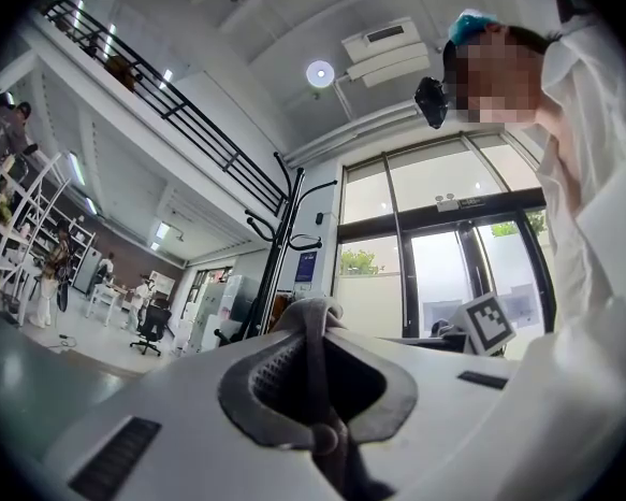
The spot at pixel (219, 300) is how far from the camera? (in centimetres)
233.2 cm

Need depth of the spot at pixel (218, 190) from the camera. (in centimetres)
198.6 cm

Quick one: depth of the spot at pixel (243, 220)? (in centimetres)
231.1 cm

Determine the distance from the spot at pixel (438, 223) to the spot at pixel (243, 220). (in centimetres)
271.1 cm

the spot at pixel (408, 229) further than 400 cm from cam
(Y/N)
N

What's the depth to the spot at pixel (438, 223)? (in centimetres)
174.3 cm

